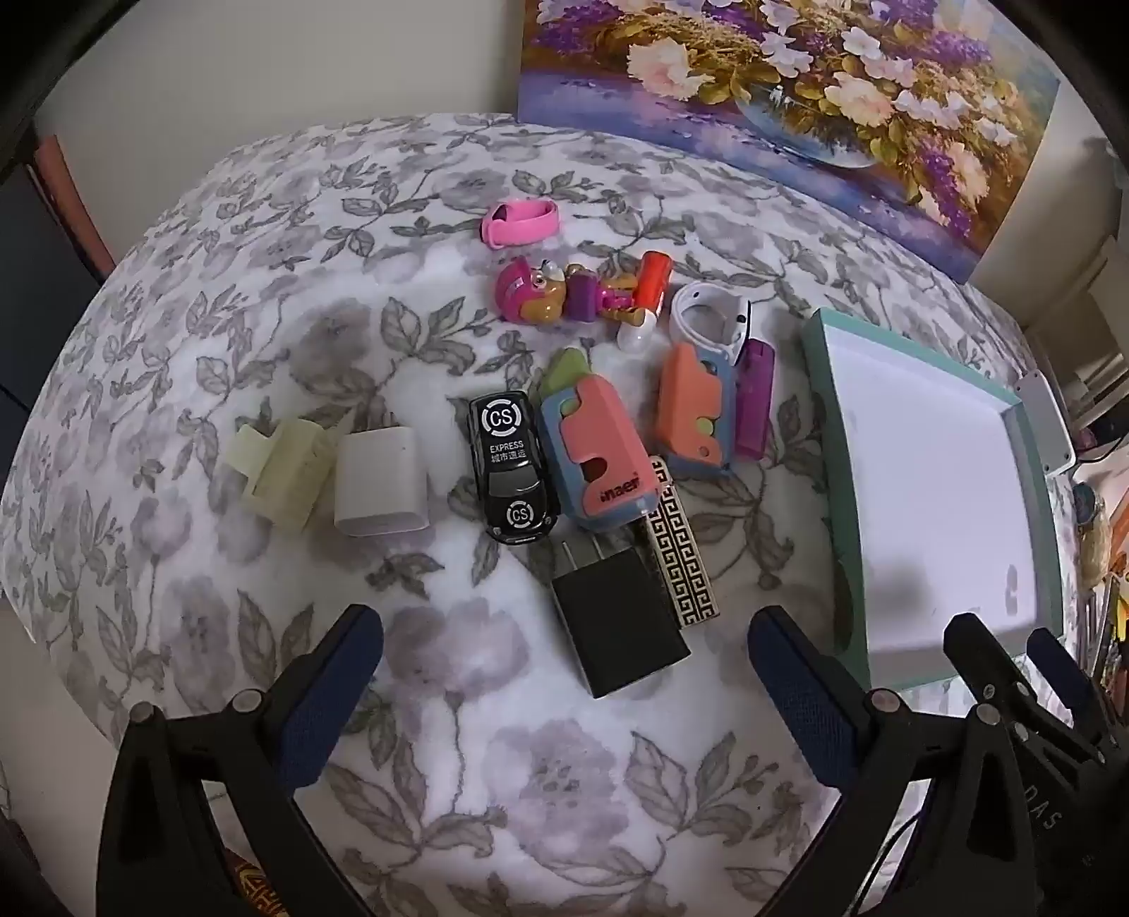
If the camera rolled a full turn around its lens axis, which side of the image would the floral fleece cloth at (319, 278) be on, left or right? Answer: Left
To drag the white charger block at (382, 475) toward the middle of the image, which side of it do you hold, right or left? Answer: Right
